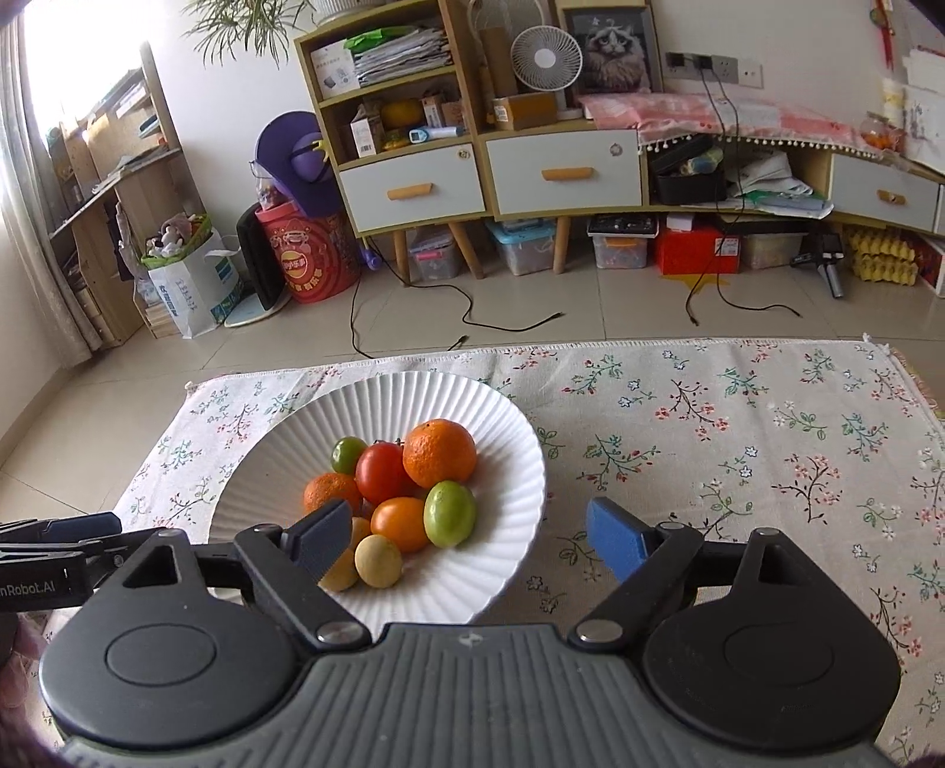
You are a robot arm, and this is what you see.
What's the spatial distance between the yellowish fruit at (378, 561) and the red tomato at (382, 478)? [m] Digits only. 0.055
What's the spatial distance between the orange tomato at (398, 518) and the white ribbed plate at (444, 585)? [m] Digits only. 0.047
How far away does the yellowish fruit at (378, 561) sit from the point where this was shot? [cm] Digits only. 20.6
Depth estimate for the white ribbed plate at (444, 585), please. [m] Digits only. 0.199
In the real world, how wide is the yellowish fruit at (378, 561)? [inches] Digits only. 1.1
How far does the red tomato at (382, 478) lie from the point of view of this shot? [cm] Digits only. 24.8
